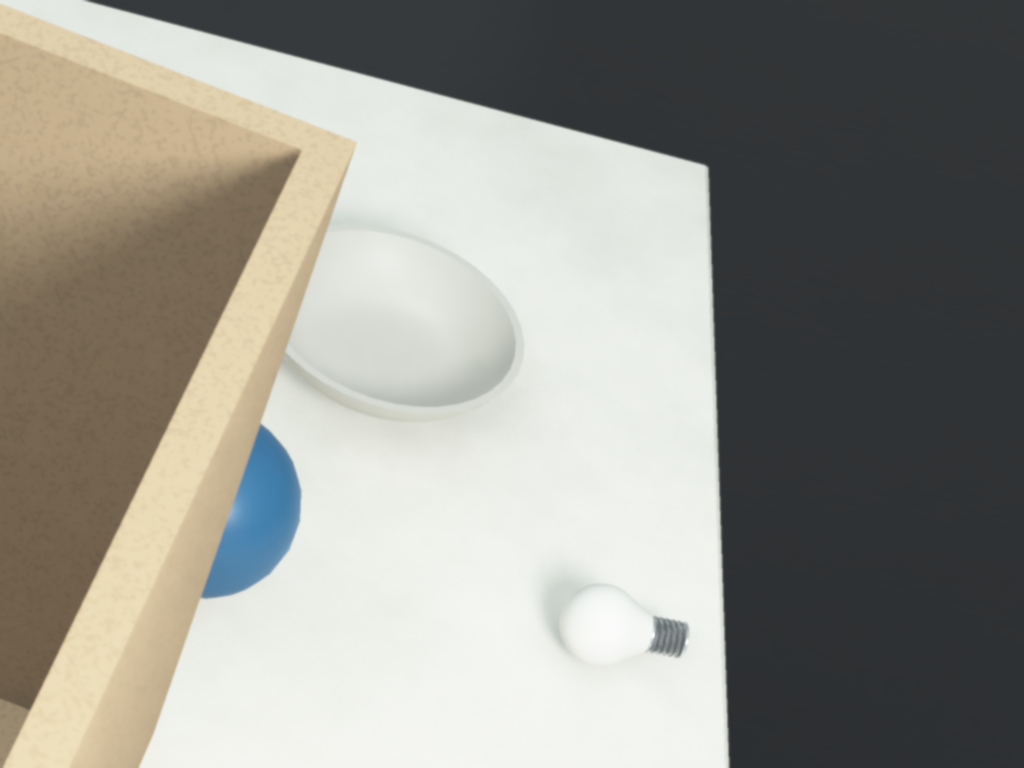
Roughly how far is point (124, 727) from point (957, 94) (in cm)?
199.4

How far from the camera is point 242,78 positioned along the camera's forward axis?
1.133 meters

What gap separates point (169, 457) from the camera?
0.655m

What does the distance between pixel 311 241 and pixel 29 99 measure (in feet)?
0.277

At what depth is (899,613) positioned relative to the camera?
2.134 metres

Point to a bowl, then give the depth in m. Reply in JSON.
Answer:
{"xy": [403, 328], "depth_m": 1.051}

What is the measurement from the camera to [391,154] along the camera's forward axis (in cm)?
112.6

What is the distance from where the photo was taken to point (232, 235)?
2.510ft

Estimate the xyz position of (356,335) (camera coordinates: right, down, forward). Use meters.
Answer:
(-0.052, -0.016, 1.041)

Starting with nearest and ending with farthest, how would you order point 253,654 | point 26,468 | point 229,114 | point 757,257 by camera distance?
point 229,114 < point 26,468 < point 253,654 < point 757,257

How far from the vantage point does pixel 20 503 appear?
0.834 metres

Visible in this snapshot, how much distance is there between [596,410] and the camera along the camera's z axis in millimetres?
1056

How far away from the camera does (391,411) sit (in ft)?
3.257

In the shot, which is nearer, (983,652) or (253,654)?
(253,654)

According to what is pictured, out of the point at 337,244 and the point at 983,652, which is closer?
the point at 337,244

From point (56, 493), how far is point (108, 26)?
34.2 centimetres

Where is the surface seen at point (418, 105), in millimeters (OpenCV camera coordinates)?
(-34, -102, 1153)

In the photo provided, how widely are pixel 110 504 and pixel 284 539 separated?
0.321 ft
